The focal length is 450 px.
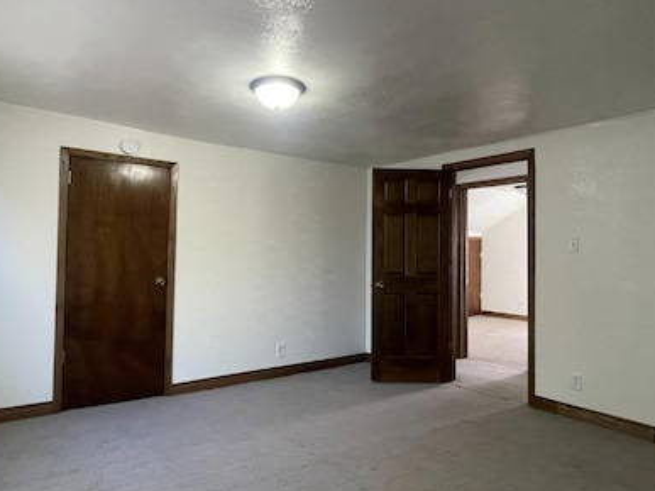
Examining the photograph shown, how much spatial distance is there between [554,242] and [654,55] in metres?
1.71

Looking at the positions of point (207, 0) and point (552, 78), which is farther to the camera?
point (552, 78)

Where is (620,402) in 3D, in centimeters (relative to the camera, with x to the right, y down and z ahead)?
(208, 112, 339)

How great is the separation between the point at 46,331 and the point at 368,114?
9.47 feet

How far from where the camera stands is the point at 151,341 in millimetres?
3743

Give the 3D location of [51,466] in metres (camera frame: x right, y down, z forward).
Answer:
(-1.57, 1.25, 2.47)

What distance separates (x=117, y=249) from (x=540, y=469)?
10.9 feet

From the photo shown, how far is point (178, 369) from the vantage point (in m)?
3.90

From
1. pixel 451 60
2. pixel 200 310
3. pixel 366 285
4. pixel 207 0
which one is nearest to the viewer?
pixel 207 0

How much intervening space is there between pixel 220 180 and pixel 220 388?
1.93 m

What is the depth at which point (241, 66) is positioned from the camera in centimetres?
248

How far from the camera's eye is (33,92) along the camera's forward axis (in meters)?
2.87

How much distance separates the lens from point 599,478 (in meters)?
2.62

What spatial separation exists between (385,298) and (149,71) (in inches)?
119

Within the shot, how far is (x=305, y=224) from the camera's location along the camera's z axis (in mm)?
4862

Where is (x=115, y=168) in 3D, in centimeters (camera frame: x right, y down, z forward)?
(-175, -63, 359)

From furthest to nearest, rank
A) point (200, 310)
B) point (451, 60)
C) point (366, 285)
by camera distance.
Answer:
1. point (366, 285)
2. point (200, 310)
3. point (451, 60)

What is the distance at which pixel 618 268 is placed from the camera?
11.2 ft

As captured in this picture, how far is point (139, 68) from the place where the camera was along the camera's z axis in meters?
2.48

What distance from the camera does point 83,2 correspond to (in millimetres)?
1822

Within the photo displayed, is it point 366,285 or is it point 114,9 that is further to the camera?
point 366,285

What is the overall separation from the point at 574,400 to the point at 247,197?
326cm

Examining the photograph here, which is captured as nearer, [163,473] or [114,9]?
[114,9]
